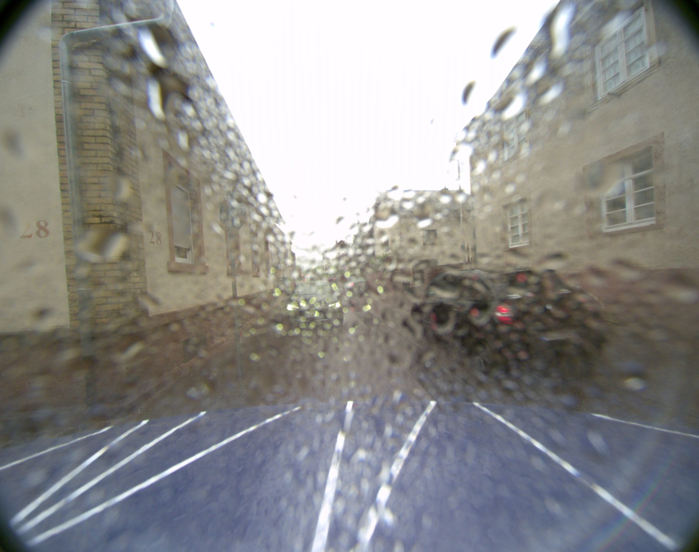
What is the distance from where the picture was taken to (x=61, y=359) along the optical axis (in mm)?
2801

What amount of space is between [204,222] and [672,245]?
926 centimetres

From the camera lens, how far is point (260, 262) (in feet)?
37.3

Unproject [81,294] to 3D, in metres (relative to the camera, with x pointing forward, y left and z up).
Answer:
(2.82, 3.10, -0.18)

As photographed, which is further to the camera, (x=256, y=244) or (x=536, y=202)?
(x=256, y=244)

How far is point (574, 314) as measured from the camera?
9.01 feet

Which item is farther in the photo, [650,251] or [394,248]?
[394,248]

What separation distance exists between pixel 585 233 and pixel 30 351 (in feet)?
32.3

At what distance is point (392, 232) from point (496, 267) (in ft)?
45.8

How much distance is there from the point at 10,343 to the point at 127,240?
1579 millimetres

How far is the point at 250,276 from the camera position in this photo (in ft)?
30.7

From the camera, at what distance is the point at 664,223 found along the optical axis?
450 centimetres

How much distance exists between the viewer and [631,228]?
5.15 metres

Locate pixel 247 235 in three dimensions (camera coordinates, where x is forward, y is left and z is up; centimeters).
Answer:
(939, 393, 164)

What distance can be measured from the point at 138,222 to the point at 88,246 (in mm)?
842

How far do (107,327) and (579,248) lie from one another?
9117mm

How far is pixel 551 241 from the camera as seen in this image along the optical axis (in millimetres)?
6752

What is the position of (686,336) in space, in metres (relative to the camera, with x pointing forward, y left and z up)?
(4.27, -5.85, -1.00)

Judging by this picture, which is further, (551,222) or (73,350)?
(551,222)

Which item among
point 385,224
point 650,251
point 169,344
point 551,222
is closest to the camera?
point 169,344

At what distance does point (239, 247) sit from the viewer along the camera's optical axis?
26.9 feet

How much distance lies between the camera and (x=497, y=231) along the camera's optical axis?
8791mm

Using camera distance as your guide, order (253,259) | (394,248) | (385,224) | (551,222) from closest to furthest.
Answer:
(551,222) < (253,259) < (394,248) < (385,224)
